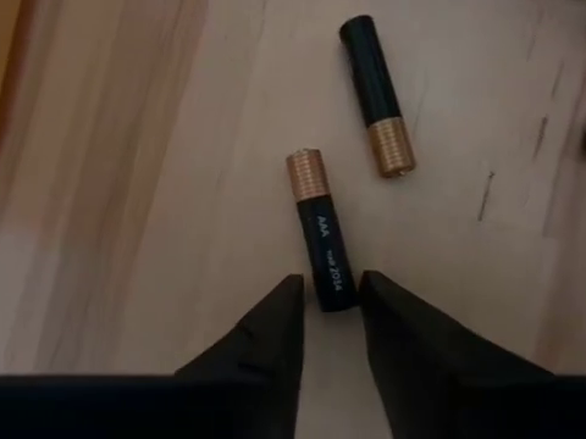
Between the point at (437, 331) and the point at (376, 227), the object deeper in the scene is the point at (376, 227).
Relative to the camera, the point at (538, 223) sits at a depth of 10 centimetres.
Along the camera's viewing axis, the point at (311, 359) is 10 centimetres out.
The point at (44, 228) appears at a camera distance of 11 centimetres.
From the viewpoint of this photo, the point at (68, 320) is 11 centimetres away.
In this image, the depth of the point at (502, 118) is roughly 10 centimetres.
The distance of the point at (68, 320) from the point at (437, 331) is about 10 centimetres.
